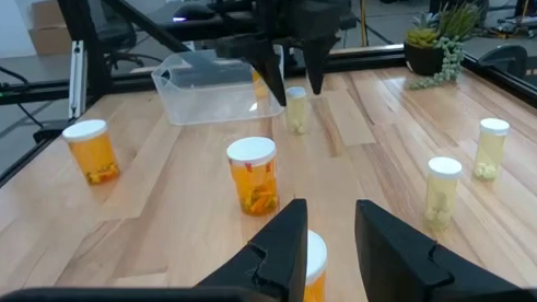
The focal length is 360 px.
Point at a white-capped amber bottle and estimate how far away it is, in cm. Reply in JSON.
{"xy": [494, 127], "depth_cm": 34.7}
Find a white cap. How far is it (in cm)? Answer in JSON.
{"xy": [86, 129], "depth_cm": 39.4}
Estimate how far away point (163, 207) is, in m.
0.369
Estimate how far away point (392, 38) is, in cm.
331.7
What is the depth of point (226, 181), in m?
0.405
